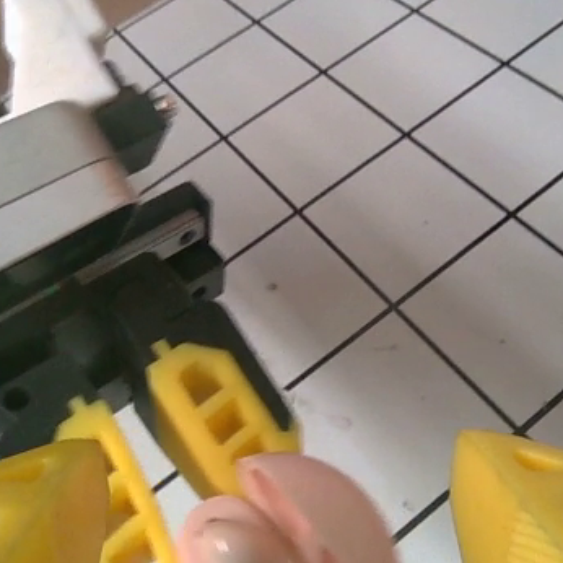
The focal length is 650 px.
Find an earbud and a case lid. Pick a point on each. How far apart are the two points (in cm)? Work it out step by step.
Earbud: pixel (225, 557), depth ~ 13.5 cm
Case lid: pixel (327, 526), depth ~ 13.3 cm
Offset in the image plane ~ 2.3 cm
Depth offset = 13.5 - 13.3 = 0.2 cm
Total distance = sqrt(offset in the image plane**2 + depth offset**2) = sqrt(2.3**2 + 0.2**2) = 2.3 cm
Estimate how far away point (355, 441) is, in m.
0.353
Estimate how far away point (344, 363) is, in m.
0.381
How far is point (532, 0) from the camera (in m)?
0.522
